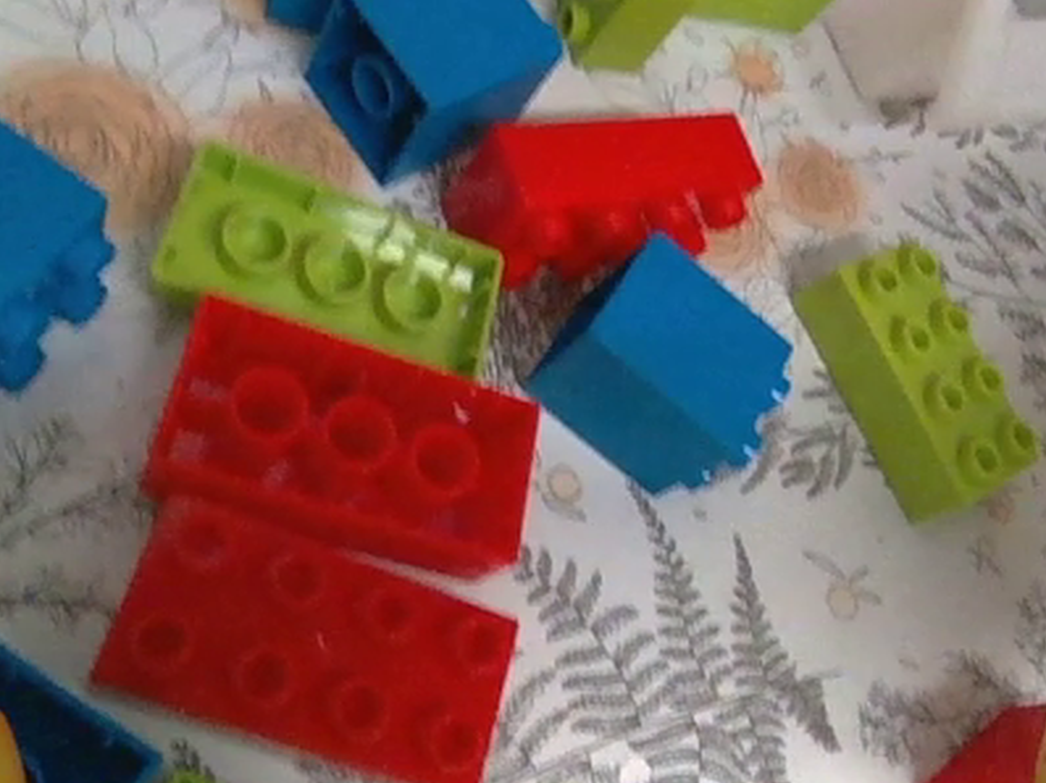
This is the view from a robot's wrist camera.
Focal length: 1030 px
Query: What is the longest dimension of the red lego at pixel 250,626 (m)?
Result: 0.063 meters
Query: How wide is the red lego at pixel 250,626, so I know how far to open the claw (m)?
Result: 0.030 meters
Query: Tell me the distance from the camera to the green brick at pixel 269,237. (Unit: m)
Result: 0.199 meters
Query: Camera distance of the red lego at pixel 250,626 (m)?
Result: 0.159 meters
